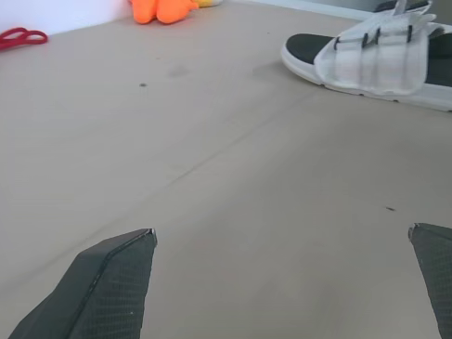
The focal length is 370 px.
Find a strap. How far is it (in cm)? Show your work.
Position in the image: (377, 58)
Edge pixels: (329, 43), (427, 58)
Apparent size = √((427 − 329)² + (58 − 43)²) = 99 px
True size ≈ 8.9 cm
Depth = focal length × true size ÷ apparent size = 370 × 8.9 ÷ 99 = 33.3 cm
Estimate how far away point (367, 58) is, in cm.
32.3
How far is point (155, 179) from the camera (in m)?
0.243
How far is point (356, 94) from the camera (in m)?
0.367
